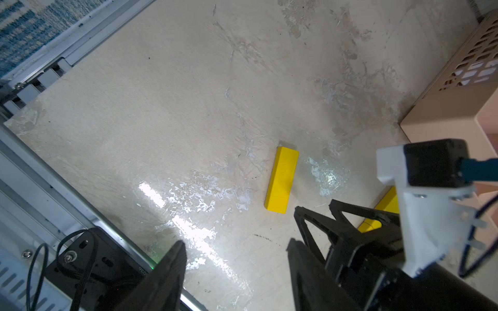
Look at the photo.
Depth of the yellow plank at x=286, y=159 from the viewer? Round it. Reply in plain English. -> I'd say 0.26 m.
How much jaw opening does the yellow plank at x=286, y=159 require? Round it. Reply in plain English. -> Something like 0.03 m.
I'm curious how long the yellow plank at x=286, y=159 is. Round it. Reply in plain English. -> around 0.09 m
